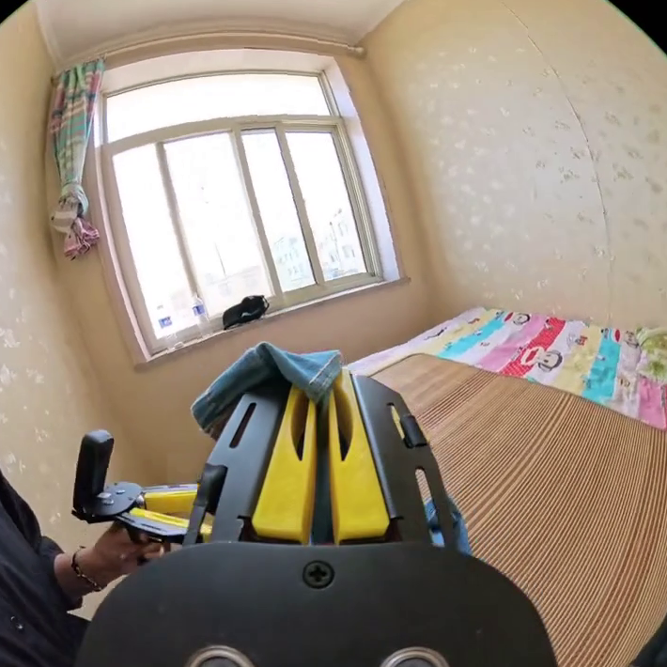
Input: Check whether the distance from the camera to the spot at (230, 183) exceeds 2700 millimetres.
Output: nope
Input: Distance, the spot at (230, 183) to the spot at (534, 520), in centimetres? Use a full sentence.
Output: The segment joining the spot at (230, 183) and the spot at (534, 520) has a length of 194.8 centimetres.
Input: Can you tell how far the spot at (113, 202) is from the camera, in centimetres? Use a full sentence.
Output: The spot at (113, 202) has a depth from the camera of 105.5 centimetres.
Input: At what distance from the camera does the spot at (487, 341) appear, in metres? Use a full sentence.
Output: The distance between the lens and the spot at (487, 341) is 1.115 metres.
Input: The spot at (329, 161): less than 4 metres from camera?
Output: yep
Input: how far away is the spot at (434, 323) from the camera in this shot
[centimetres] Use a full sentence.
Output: Looking through the camera, the spot at (434, 323) is about 194.8 centimetres away.
